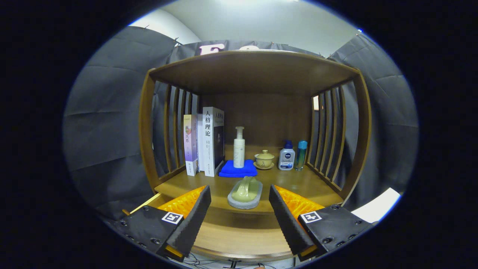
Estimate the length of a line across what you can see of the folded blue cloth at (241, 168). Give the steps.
Physical size: about 12.2 cm
Edges: (221, 169), (256, 168)
Size in pixels = sqrt((256 - 221)^2 + (169 - 168)^2) = 35 px
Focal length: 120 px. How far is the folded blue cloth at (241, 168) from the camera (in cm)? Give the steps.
Depth = focal length * physical size / size in pixels = 120 * 12.2 / 35 = 41.8 cm
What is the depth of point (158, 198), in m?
0.244
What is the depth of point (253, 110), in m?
0.537
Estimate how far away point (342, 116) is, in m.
0.253
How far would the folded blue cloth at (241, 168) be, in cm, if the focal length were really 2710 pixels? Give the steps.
Depth = focal length * physical size / size in pixels = 2710 * 12.2 / 35 = 944.6 cm
